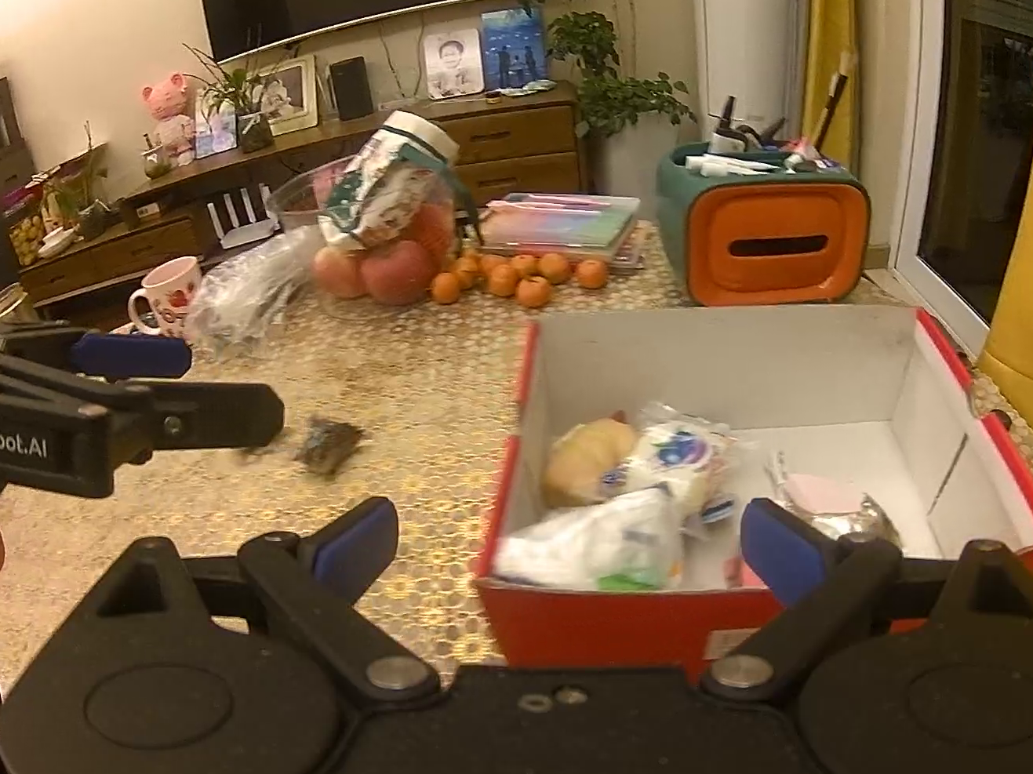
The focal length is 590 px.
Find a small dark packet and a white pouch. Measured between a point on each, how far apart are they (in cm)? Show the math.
Small dark packet: at (330, 445), depth ≈ 43.2 cm
White pouch: at (601, 542), depth ≈ 23.5 cm
Gap in the image plane ≈ 20.4 cm
Depth gap = 43.2 - 23.5 = 19.7 cm
Distance = sqrt(gap in the image plane^2 + depth gap^2) = sqrt(20.4^2 + 19.7^2) = 28.4 cm
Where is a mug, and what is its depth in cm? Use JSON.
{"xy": [166, 303], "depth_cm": 59.1}
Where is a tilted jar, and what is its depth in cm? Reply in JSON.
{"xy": [384, 190], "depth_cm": 58.4}
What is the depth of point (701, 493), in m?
0.322
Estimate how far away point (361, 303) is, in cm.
65.8
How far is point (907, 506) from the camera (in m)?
0.349
